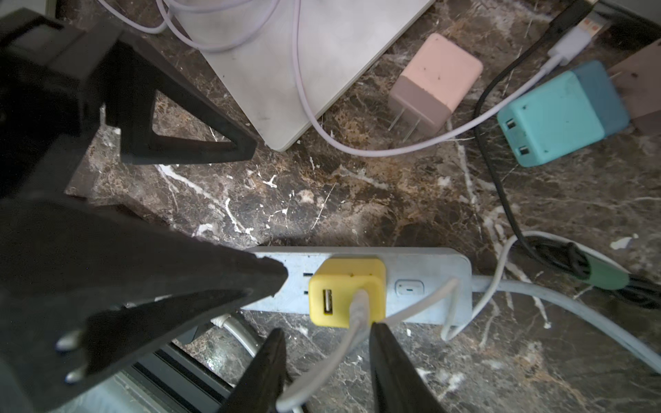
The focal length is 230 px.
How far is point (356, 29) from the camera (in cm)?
17.0
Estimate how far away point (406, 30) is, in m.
0.169
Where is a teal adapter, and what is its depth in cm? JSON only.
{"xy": [565, 115], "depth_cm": 13.2}
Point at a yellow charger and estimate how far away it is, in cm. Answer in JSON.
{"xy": [343, 276], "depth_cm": 12.1}
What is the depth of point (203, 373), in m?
0.231
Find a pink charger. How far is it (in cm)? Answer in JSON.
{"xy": [437, 79], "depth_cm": 14.7}
